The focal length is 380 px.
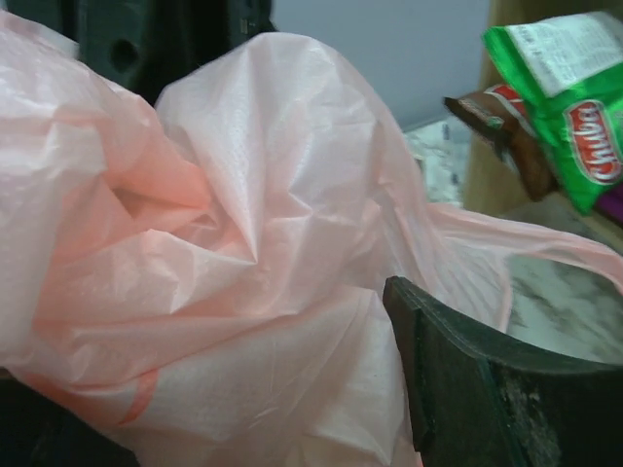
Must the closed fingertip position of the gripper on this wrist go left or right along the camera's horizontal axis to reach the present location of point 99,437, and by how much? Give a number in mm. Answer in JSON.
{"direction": "left", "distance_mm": 35}

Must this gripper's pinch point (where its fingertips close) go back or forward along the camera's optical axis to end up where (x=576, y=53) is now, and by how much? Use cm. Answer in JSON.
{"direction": "forward", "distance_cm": 16.1}

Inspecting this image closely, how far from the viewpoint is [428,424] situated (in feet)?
0.328

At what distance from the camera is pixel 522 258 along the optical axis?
0.626m

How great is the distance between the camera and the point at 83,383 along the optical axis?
6.7 centimetres

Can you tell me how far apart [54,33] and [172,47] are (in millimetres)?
33

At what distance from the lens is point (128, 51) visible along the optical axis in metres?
0.115

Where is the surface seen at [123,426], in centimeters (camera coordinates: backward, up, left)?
(-7.9, -4.0, 4.0)

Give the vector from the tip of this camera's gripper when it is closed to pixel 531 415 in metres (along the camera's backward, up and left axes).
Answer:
(0.095, -0.006, -0.037)

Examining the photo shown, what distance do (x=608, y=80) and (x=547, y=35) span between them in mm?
61

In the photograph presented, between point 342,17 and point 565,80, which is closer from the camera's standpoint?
point 565,80

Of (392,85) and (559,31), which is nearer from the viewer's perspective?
(559,31)

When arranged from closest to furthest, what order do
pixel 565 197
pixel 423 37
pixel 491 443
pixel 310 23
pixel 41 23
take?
pixel 491 443 < pixel 41 23 < pixel 565 197 < pixel 310 23 < pixel 423 37

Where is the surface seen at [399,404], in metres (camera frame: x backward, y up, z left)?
(-0.123, -0.055, -0.028)

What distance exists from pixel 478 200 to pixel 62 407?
26.26 inches

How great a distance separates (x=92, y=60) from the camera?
11.3 cm

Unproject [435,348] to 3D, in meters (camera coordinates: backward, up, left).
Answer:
(-0.093, -0.028, -0.030)

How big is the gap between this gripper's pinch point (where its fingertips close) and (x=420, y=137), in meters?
0.808

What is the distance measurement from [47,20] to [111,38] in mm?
22

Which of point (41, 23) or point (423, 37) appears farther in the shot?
point (423, 37)

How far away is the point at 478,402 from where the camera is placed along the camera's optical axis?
69 mm

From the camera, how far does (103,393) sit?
73mm

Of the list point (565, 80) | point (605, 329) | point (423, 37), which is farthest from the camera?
point (423, 37)

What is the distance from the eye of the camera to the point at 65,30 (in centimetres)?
11.9

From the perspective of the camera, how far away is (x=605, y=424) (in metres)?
0.043

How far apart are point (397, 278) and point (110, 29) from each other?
122 mm

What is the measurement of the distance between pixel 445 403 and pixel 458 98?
0.448 m
